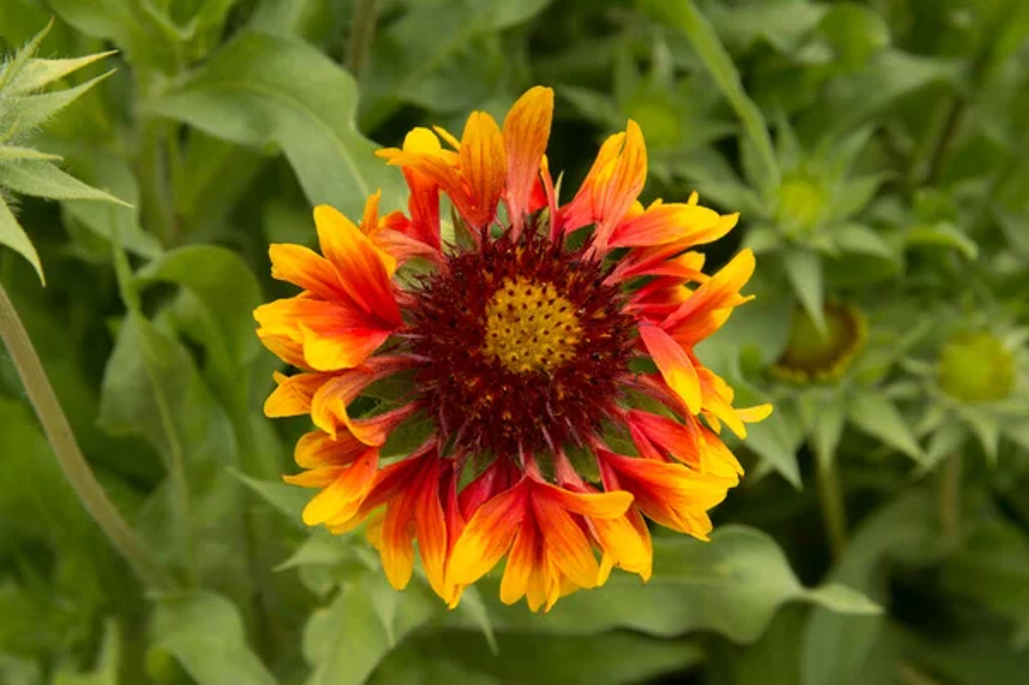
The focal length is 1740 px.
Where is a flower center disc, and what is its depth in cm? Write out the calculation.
Pixel: (518, 345)
Opposite edges: (429, 414), (604, 275)
Size in the image = √((604 − 429)² + (414 − 275)²) = 223 px
Real size ≈ 2.9 cm
Distance = focal length × real size ÷ size in the image = 1740 × 2.9 ÷ 223 = 22.6 cm
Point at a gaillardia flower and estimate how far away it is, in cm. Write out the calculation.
Pixel: (511, 361)
Opposite edges: (409, 134), (604, 577)
Size in the image = √((604 − 409)² + (577 − 134)²) = 484 px
Real size ≈ 6.1 cm
Distance = focal length × real size ÷ size in the image = 1740 × 6.1 ÷ 484 = 21.9 cm
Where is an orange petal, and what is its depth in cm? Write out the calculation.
Pixel: (527, 148)
Opposite edges: (517, 229), (535, 86)
Size in the image = √((535 − 517)² + (229 − 86)²) = 144 px
Real size ≈ 1.9 cm
Distance = focal length × real size ÷ size in the image = 1740 × 1.9 ÷ 144 = 23.0 cm
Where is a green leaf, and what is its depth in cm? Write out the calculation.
Pixel: (686, 591)
Opposite edges: (491, 612), (868, 601)
Size in the image = √((868 − 491)² + (612 − 601)²) = 377 px
Real size ≈ 5.9 cm
Distance = focal length × real size ÷ size in the image = 1740 × 5.9 ÷ 377 = 27.2 cm
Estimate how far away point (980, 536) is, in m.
0.34
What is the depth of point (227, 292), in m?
0.27
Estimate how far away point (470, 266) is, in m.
0.23
